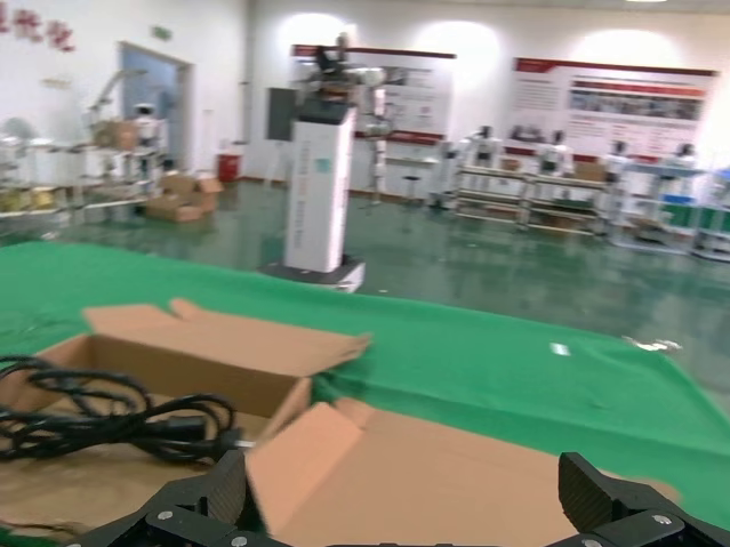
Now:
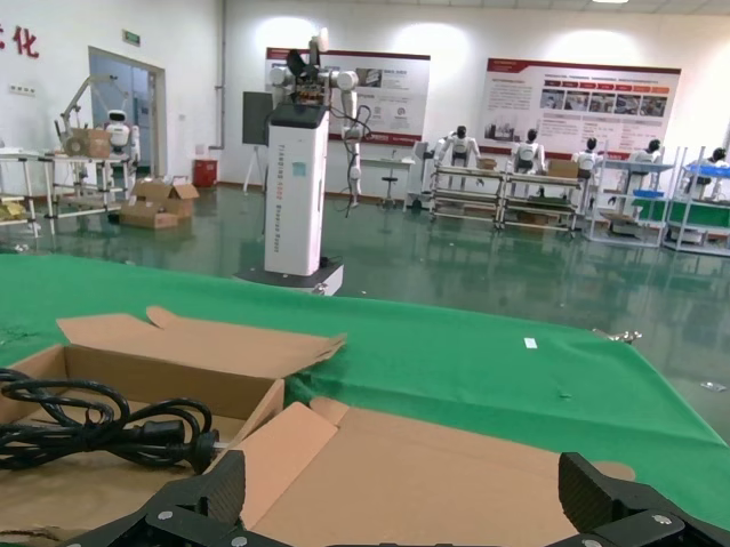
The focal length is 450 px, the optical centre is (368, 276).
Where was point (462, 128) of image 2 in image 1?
[486, 128]
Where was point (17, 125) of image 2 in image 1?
[49, 116]
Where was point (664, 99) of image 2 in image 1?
[697, 102]
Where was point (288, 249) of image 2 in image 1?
[310, 245]
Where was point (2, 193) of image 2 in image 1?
[33, 183]
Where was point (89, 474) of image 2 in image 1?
[111, 466]
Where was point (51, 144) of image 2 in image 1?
[82, 136]
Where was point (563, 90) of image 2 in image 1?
[592, 91]
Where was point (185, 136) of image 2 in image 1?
[211, 130]
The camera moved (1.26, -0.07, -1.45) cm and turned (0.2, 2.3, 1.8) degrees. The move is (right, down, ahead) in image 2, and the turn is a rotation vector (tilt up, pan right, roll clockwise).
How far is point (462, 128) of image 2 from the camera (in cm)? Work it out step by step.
Match in image 1: (486, 128)
Lens distortion: small
Without the rotation = (486, 128) rotated by (-0.2, -2.3, -1.8) degrees = (462, 128)
Disparity in x = 462 - 462 = 0 px, too small to triangulate
Depth: about 585.4 cm
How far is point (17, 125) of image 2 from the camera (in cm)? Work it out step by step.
Match in image 1: (49, 116)
Lens distortion: small
Without the rotation = (49, 116) rotated by (-0.2, -2.3, -1.8) degrees = (16, 124)
Disparity in x = 16 - 17 = -1 px, too small to triangulate
Depth: about 438.0 cm
